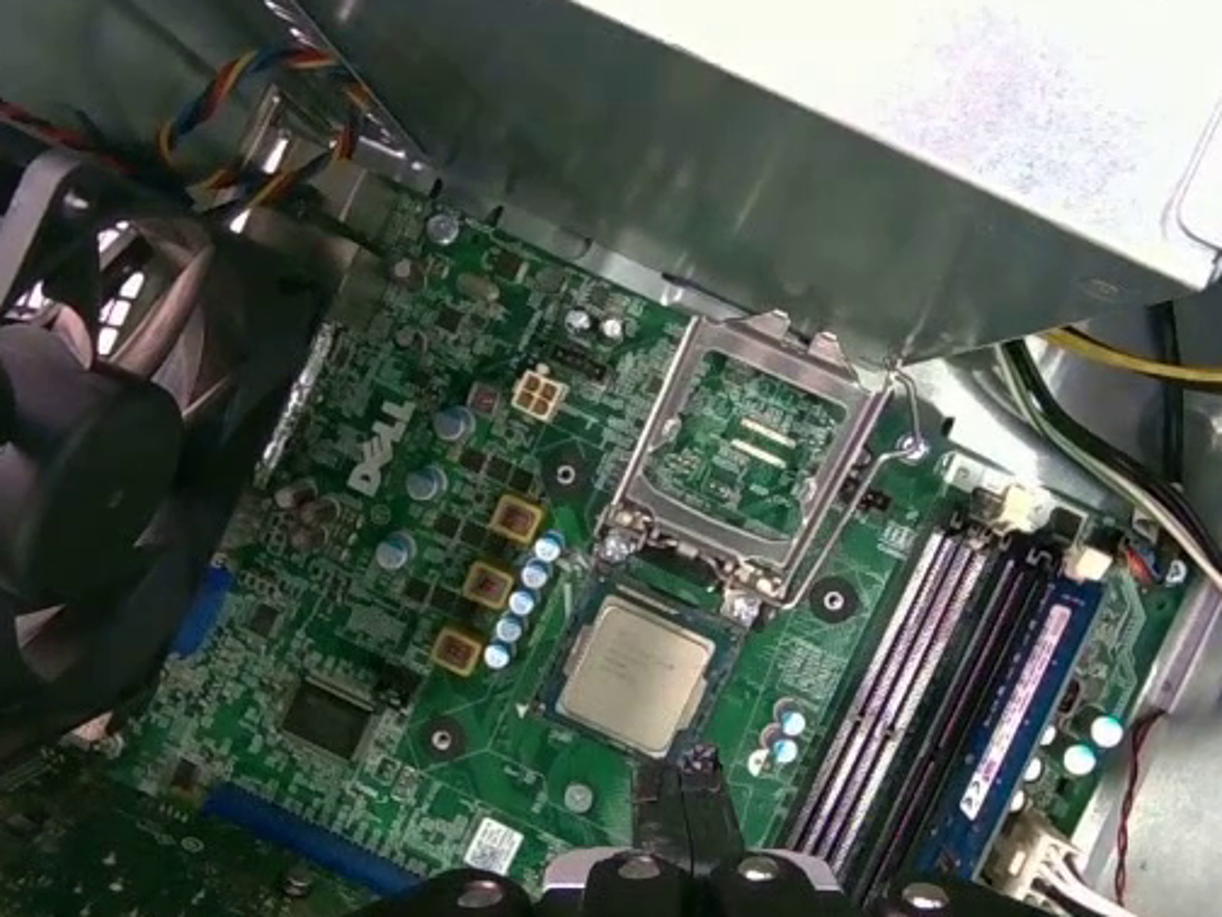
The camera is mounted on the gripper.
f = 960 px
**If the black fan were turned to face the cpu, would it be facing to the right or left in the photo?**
right

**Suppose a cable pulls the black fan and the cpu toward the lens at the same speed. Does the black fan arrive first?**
yes

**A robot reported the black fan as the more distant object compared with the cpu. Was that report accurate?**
no

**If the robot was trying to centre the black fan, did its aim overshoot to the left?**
no

